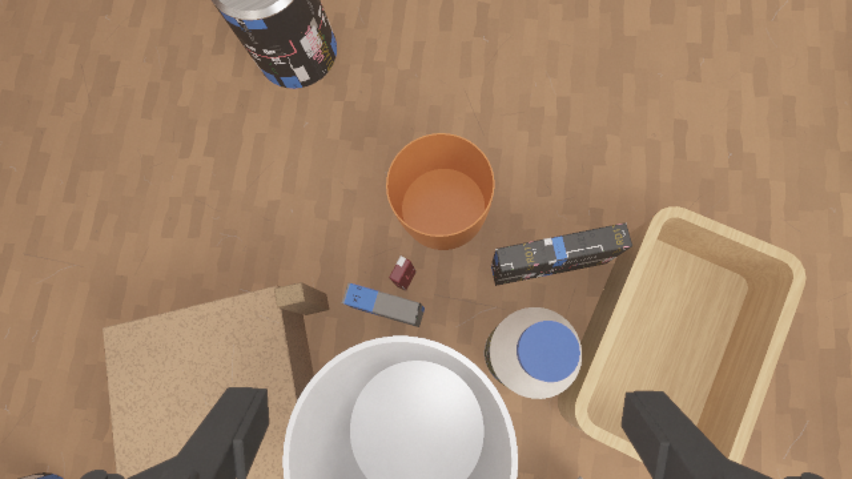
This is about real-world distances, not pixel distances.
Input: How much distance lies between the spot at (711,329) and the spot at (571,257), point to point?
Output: 0.139 m.
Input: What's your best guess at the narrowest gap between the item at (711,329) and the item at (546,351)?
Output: 0.014 m.
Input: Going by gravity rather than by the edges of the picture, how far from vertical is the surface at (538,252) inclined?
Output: 90 deg.
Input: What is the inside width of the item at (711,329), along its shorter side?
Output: 0.090 m.
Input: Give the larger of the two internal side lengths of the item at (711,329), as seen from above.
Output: 0.152 m.
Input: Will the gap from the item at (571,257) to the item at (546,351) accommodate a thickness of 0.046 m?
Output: Nope.
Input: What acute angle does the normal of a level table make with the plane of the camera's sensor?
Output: 77 deg.
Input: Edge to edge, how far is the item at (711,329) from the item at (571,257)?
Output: 0.006 m.
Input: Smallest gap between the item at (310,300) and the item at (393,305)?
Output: 0.019 m.
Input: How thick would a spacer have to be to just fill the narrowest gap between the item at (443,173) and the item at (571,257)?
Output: 0.023 m.
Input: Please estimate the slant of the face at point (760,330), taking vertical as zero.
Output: 0 deg.
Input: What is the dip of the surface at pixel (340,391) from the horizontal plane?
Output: 84 deg.
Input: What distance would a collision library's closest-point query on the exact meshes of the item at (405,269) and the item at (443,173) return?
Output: 0.019 m.
